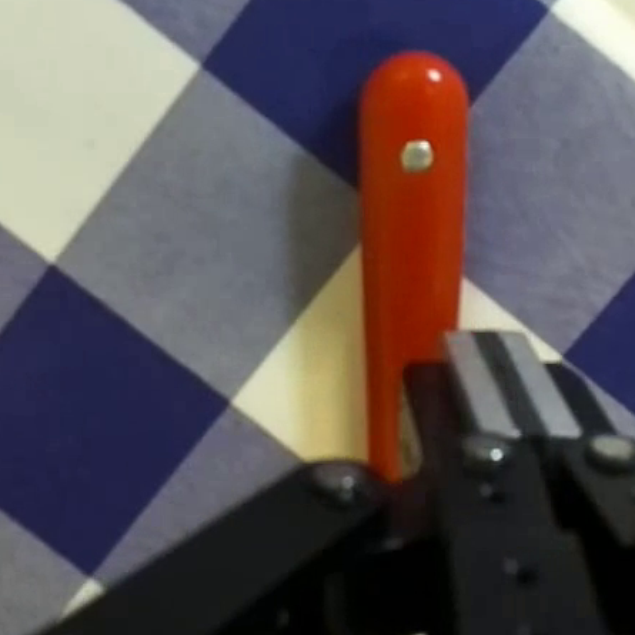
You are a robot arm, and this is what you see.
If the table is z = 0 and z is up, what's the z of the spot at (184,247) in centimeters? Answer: approximately 0.0 centimeters
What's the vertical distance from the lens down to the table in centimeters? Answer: approximately 17.9 centimeters
